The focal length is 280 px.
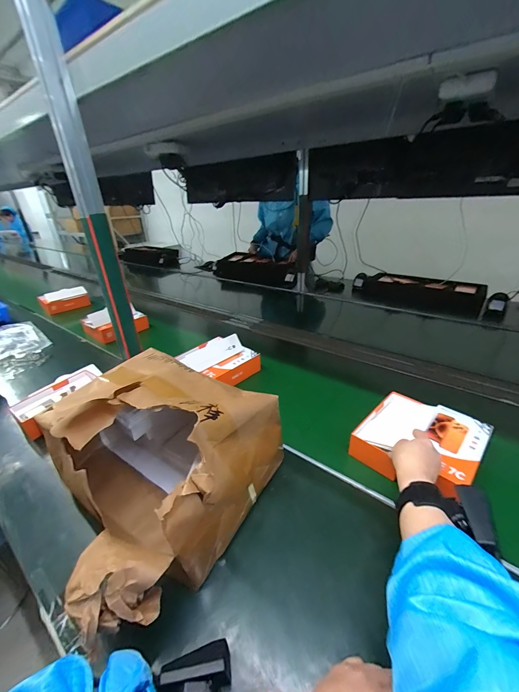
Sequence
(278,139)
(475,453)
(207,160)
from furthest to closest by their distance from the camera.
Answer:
1. (207,160)
2. (278,139)
3. (475,453)

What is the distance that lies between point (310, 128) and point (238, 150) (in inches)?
13.85

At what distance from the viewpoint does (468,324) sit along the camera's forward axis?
3.938 feet

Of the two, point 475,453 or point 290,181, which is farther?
point 290,181

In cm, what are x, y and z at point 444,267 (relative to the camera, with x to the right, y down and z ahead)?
(85.0, -36.2, 130.9)

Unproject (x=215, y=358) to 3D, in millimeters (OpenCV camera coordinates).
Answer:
(-121, 33, 780)

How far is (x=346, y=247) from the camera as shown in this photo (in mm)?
1624

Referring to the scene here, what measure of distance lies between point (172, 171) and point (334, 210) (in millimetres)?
979

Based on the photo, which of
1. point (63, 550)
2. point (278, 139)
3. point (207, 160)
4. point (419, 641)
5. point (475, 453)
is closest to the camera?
point (419, 641)

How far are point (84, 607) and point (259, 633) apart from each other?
206mm

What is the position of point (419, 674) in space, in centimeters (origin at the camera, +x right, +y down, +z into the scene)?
(11.6, 23.9, 20.7)

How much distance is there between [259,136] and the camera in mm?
1132

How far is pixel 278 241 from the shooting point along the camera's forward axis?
1.882m

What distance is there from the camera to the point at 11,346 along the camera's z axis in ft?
3.333

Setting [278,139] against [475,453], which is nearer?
[475,453]

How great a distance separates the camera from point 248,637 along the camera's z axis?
34.6 cm

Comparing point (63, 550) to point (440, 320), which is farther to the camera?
point (440, 320)

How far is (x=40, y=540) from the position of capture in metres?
0.440

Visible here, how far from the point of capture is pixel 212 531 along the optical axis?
378 mm

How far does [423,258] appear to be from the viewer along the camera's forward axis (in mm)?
1335

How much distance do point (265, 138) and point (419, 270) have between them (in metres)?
0.917

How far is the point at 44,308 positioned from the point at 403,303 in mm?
1667

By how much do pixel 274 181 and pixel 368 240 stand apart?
52.6cm
